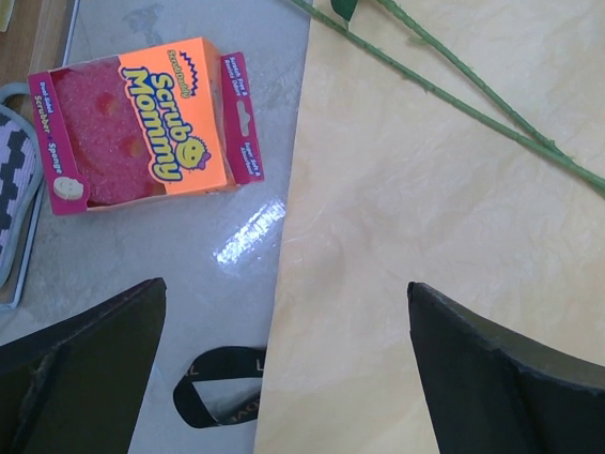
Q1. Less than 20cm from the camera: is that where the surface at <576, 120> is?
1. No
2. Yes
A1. 1. No

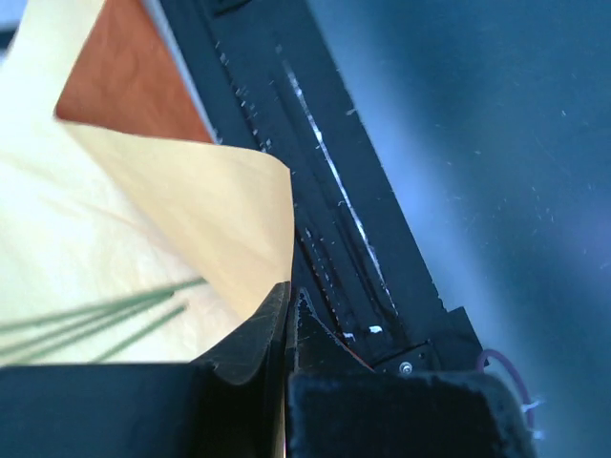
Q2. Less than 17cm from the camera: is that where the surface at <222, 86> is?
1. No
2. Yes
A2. 1. No

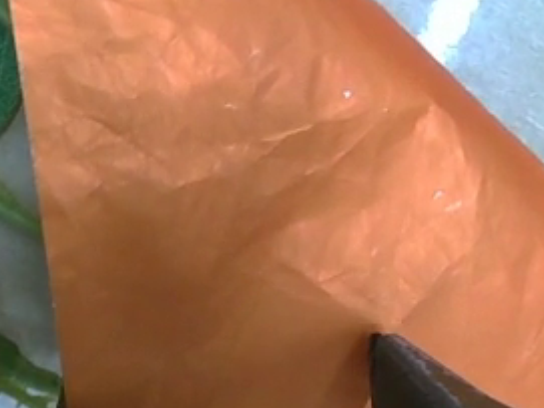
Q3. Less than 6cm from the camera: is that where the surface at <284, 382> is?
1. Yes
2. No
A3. 2. No

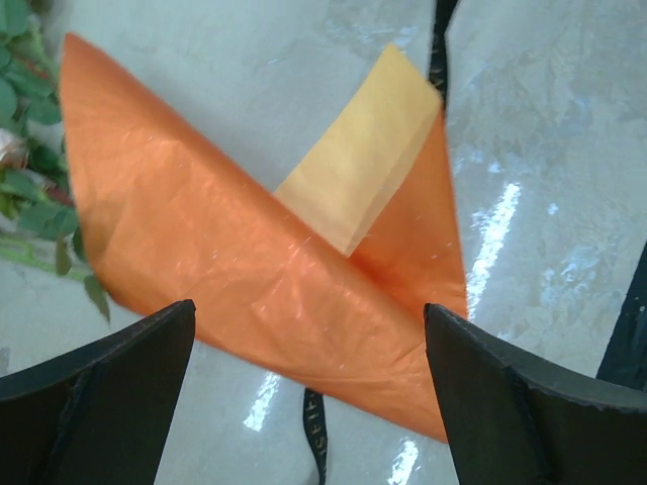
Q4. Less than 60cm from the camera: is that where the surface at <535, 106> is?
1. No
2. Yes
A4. 2. Yes

